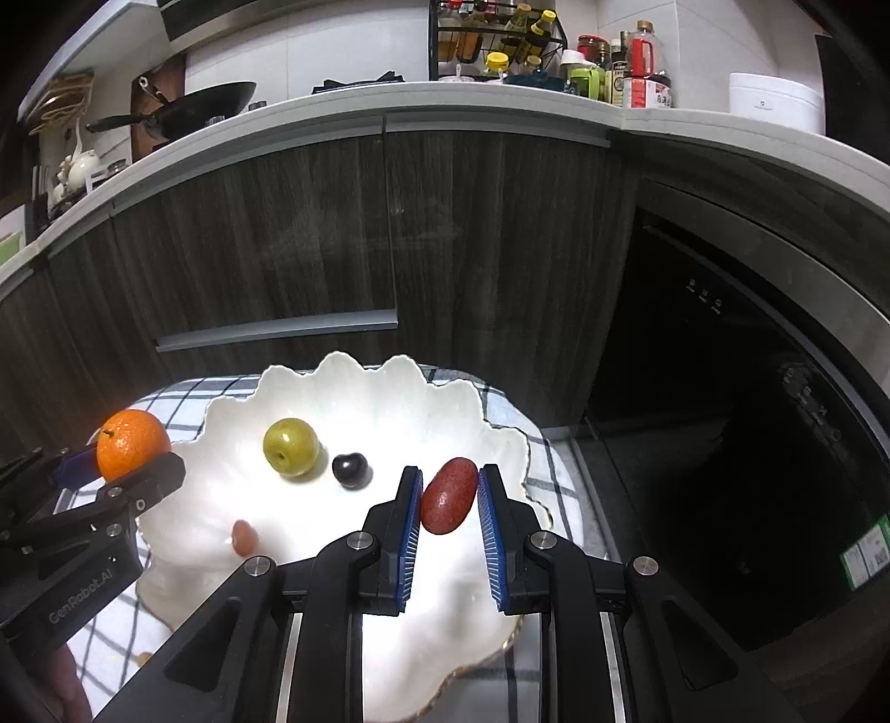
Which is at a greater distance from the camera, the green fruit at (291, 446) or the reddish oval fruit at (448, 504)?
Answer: The green fruit
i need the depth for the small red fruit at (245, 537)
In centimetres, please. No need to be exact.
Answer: 21 centimetres
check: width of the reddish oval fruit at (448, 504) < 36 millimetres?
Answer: Yes
